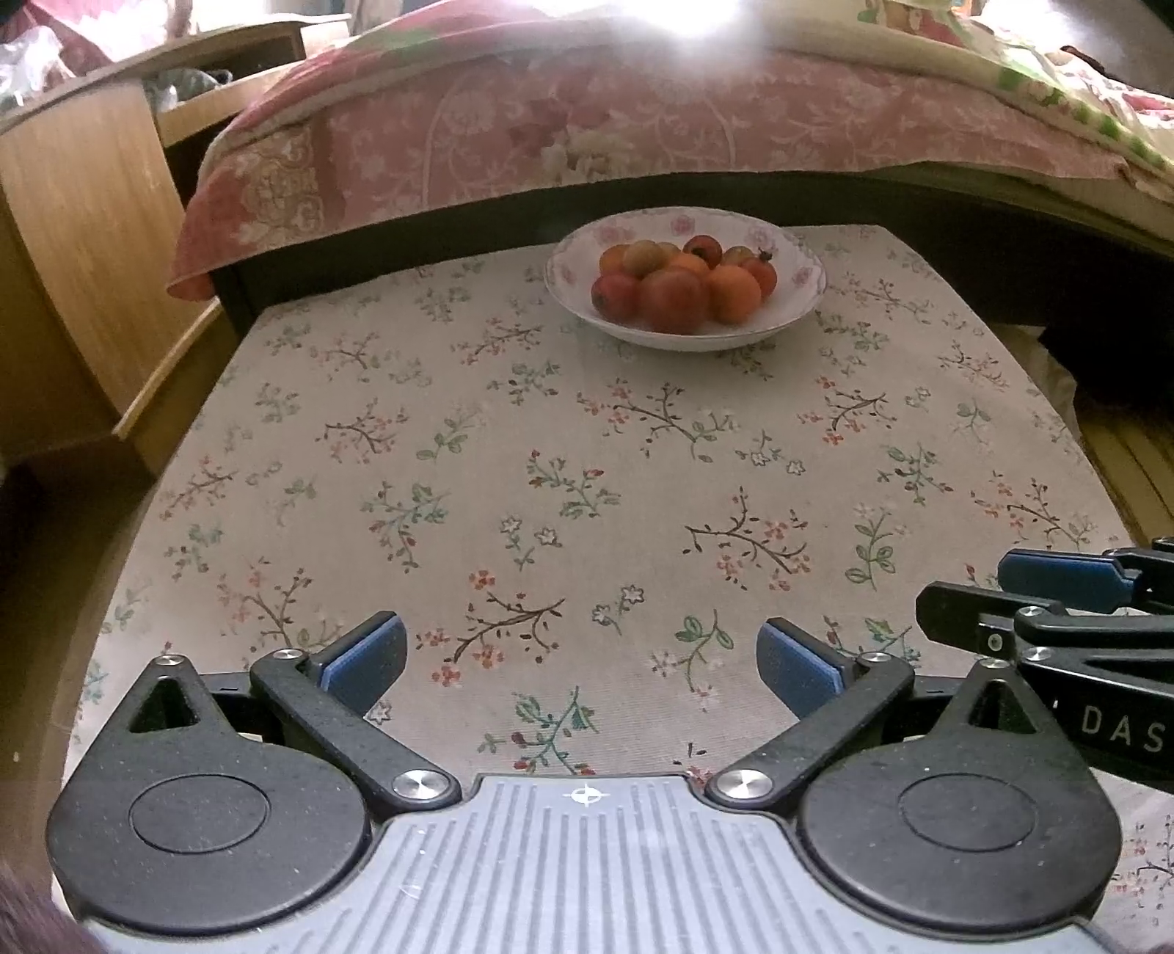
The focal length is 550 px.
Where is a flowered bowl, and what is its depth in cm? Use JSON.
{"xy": [572, 269], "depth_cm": 35.2}
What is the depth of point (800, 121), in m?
0.34
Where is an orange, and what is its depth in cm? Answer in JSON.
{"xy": [735, 293], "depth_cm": 30.1}
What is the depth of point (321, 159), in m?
0.35
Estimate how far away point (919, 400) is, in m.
0.27
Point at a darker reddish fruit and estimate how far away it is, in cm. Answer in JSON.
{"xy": [613, 293], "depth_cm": 31.2}
